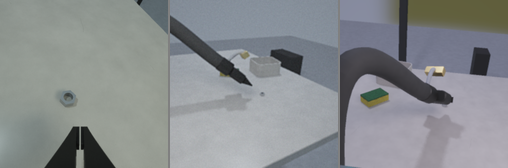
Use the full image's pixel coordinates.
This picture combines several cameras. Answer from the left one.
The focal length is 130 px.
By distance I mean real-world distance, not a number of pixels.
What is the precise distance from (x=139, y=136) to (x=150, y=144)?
1.6cm

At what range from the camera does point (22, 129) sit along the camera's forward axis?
5.70 inches

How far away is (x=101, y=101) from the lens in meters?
0.19

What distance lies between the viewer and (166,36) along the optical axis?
342 millimetres

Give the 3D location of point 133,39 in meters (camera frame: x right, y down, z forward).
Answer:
(0.118, -0.106, 0.298)

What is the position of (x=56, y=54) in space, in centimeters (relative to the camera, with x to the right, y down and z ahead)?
(-4.7, -5.0, 21.5)

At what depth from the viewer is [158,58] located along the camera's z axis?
0.28 metres

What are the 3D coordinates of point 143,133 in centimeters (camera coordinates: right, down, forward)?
(8.3, 7.0, 17.8)

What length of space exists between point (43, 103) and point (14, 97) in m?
0.04

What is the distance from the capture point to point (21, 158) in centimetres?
13.1

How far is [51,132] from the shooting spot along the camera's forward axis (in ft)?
0.49

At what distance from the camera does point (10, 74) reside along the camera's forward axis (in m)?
0.18

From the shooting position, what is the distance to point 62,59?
0.21 meters

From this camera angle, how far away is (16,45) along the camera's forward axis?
0.672 feet

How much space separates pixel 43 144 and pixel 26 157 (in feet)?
0.07
